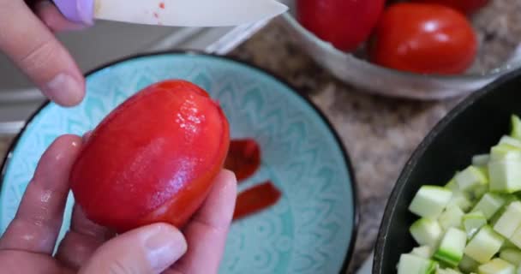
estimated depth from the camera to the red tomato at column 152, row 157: 368 millimetres
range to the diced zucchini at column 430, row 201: 390 millimetres
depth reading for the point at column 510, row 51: 515 millimetres
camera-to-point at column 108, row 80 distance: 484 millimetres
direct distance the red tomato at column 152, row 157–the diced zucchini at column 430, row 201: 121 millimetres
